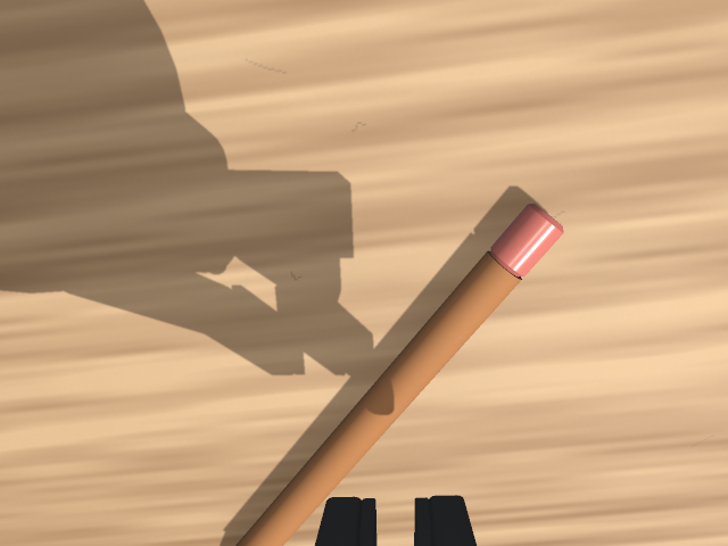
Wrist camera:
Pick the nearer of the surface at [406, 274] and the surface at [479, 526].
The surface at [406, 274].
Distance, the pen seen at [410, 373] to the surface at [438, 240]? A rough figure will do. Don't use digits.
Three centimetres.
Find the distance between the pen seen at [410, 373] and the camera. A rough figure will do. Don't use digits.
Eleven centimetres.
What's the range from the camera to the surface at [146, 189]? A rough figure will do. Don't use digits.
Eleven centimetres.
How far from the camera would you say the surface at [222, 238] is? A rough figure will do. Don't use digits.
Eleven centimetres.
